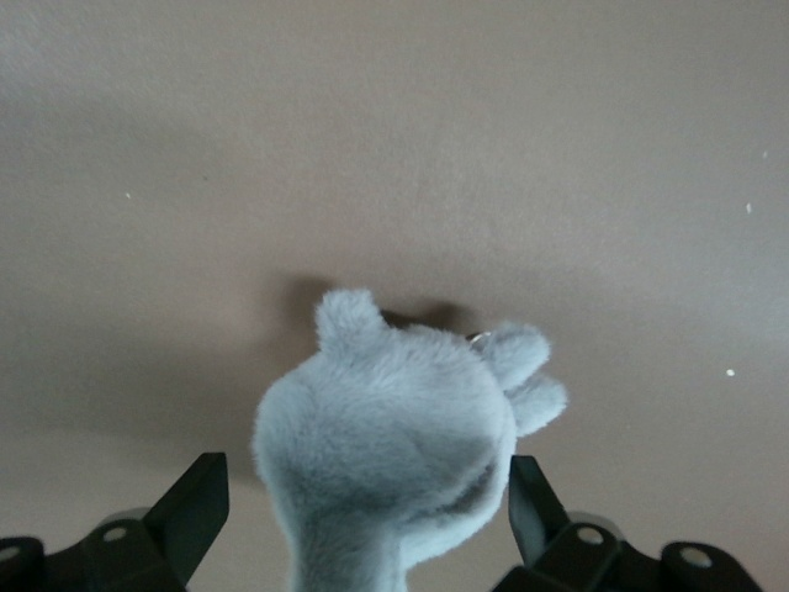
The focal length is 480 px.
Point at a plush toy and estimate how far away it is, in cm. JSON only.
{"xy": [385, 440], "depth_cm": 14.4}
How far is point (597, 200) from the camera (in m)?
0.20
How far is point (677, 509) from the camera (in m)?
0.26
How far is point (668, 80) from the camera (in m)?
0.20
